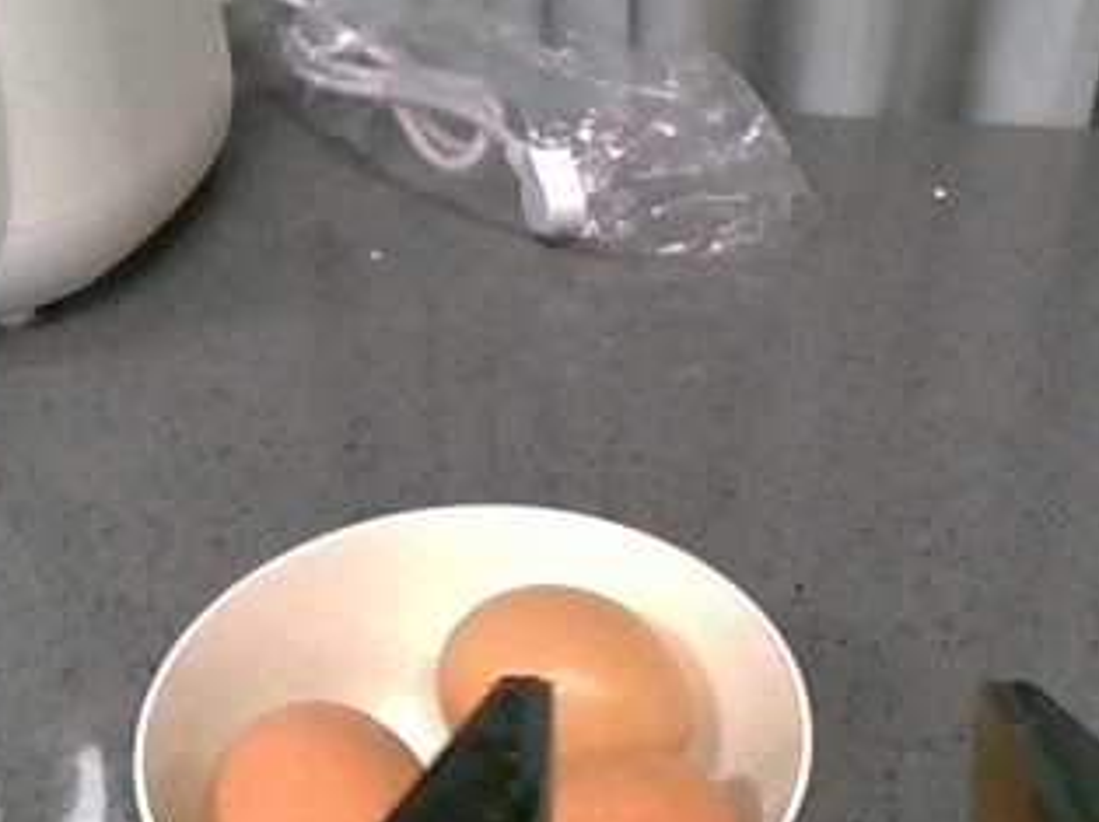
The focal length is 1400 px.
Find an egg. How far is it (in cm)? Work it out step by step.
Location: (579, 641)
Edge pixels: (439, 673), (680, 673)
Apparent size = 680 − 439 = 241 px
Physical size ≈ 4.7 cm
Distance from the camera = focal length × physical size ÷ apparent size = 1400 × 4.7 ÷ 241 = 27.3 cm
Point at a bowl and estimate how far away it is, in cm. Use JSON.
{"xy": [348, 617], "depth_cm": 28.7}
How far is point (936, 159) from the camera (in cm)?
61.8
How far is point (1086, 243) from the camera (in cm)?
54.6
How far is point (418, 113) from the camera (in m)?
0.56
